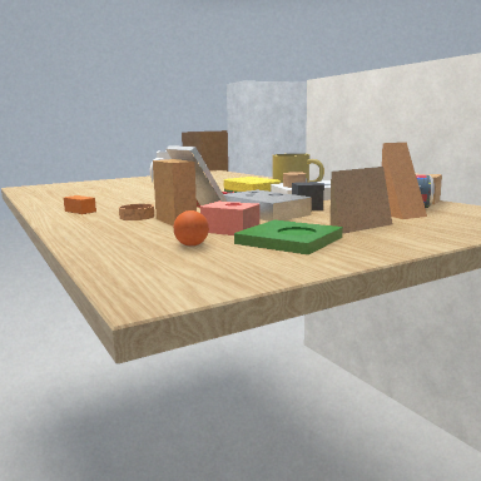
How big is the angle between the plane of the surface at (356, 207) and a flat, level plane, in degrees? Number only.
75
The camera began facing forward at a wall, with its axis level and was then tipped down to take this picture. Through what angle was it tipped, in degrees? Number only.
14
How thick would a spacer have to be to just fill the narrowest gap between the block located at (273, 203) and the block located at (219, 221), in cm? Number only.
5
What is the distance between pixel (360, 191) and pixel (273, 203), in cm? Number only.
12
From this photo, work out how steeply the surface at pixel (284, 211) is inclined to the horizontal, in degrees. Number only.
90
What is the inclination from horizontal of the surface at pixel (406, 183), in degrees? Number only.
63
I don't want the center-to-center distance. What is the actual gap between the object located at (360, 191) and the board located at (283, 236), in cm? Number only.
2
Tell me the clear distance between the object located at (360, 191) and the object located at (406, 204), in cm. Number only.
4
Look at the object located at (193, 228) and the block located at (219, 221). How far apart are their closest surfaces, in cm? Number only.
5
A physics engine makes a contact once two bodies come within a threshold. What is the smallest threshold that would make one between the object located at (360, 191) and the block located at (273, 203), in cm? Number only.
10
